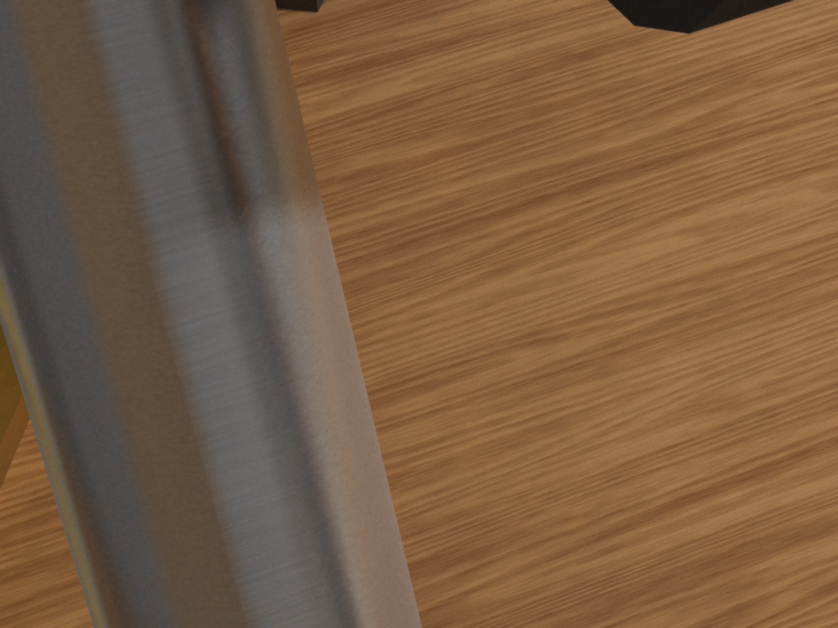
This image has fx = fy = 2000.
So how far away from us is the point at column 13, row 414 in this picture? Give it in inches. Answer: 29.0 inches
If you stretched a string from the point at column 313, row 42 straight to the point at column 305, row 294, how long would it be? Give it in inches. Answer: 23.2 inches
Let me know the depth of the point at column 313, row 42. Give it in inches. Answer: 37.0 inches
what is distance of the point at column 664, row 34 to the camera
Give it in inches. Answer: 36.7 inches
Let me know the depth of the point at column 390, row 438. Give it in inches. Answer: 29.0 inches
